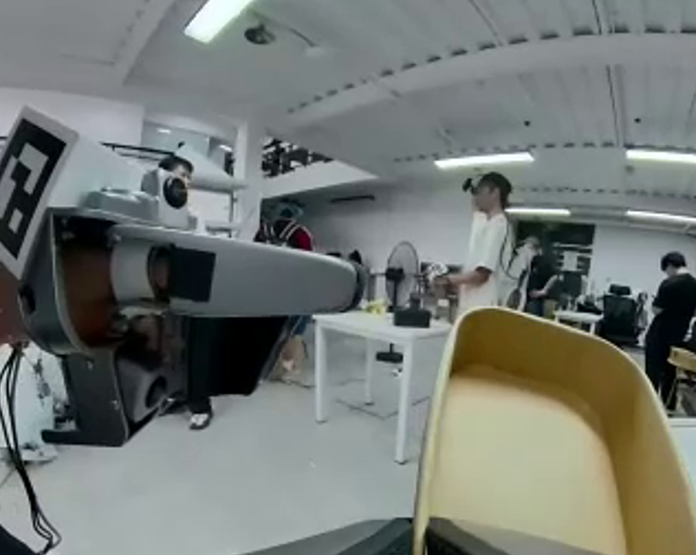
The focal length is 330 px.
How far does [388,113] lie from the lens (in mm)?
3841

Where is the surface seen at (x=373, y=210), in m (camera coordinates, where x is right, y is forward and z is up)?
(0.442, 6.219, 1.239)

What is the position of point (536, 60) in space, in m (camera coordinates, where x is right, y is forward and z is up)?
(1.307, 2.142, 1.718)

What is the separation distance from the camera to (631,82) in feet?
6.949

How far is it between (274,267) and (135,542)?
5.657ft

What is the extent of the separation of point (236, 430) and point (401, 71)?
3307 mm

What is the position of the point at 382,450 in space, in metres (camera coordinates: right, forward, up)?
(0.182, 1.855, -1.052)

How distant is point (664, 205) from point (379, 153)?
4797 mm

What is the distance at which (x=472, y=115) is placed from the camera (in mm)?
3568

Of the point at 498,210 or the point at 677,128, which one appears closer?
the point at 498,210

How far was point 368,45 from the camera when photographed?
2683mm

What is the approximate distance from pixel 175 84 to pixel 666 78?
4657 mm

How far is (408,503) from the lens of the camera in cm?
134.6

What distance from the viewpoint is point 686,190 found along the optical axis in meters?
3.574

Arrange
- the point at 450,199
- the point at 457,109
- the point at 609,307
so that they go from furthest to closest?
the point at 450,199
the point at 609,307
the point at 457,109

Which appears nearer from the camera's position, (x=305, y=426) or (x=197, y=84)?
(x=305, y=426)

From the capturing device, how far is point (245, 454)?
5.969 feet

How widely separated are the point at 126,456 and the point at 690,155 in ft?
16.644

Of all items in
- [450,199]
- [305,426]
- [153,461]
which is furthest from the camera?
[450,199]

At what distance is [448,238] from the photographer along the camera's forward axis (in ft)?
17.927

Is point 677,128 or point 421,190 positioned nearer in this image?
point 677,128

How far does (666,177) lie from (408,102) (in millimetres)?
3725

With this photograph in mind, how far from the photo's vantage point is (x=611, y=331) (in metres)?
3.991
